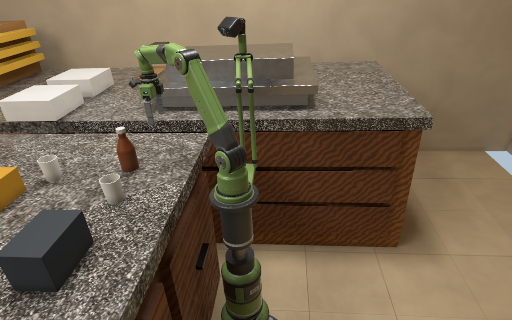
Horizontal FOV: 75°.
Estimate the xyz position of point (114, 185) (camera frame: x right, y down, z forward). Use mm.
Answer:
(-475, 86, 1118)

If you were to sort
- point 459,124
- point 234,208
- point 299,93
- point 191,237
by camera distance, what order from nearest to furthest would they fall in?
point 234,208, point 191,237, point 299,93, point 459,124

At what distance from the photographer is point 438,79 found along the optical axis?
9.656 feet

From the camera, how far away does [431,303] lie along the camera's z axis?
180.1cm

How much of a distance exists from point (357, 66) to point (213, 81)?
1.307m

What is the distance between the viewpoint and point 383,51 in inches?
112.83

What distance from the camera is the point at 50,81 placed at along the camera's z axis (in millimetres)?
2196

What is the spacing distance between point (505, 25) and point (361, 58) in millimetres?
1137

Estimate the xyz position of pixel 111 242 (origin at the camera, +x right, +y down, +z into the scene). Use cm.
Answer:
(-42.8, 24.4, 98.6)

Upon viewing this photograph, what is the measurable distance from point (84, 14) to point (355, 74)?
236.9 centimetres

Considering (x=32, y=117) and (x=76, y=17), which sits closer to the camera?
(x=32, y=117)

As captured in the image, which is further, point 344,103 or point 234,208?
point 344,103

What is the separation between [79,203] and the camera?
3.835 feet

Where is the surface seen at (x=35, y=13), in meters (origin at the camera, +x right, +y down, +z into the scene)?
(-1.948, -1.294, 2.942)

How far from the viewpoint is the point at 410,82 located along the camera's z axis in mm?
2975

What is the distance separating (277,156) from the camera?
189.2cm

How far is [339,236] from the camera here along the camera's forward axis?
7.105ft

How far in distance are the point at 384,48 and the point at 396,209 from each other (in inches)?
60.00

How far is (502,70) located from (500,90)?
7.12 inches

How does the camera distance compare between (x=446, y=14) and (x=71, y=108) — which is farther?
(x=446, y=14)

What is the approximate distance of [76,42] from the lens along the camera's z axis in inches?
119.62

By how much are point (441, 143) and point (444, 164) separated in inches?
11.04

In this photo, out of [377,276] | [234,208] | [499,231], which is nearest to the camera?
[234,208]
